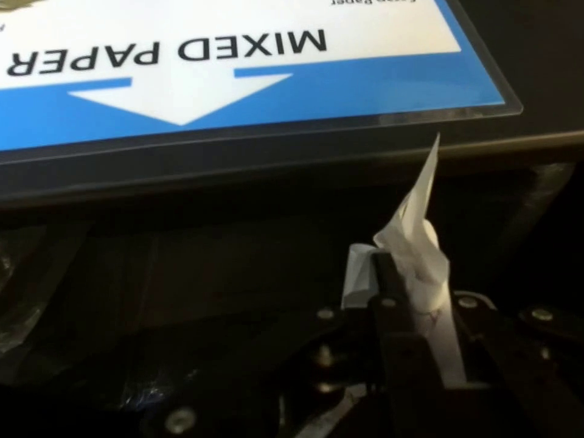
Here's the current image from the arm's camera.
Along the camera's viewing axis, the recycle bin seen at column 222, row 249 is 23 in out.
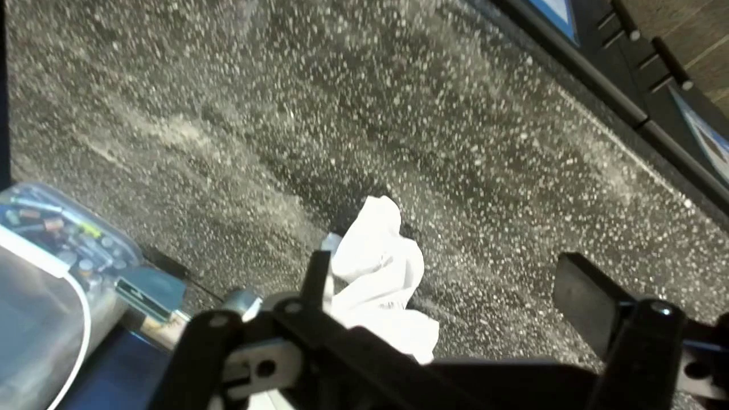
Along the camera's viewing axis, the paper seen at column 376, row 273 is 13 in out.
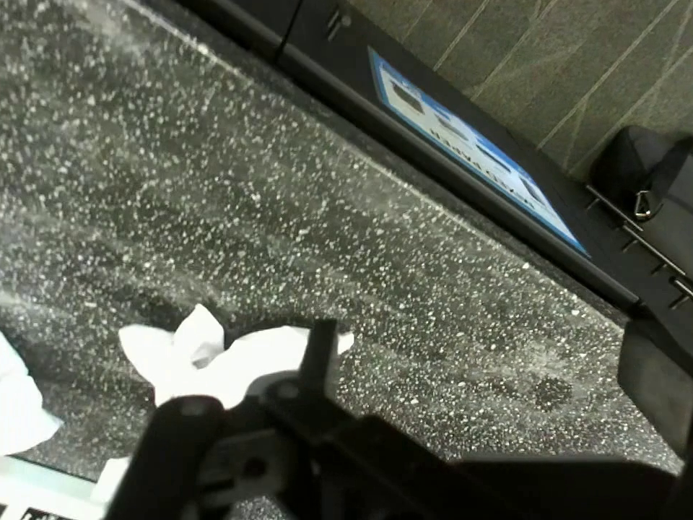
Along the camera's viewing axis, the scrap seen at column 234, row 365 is 13 in out.
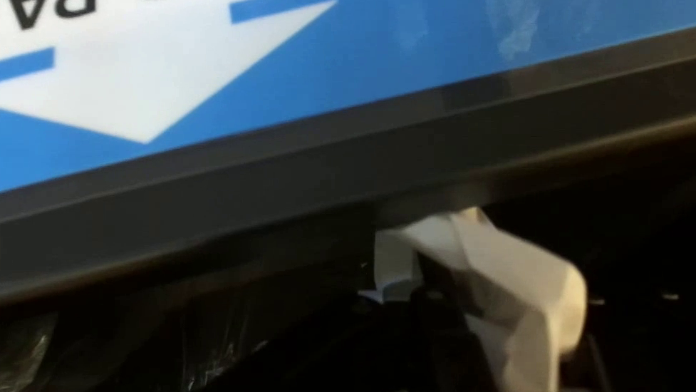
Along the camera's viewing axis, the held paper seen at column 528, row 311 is 4 in out.
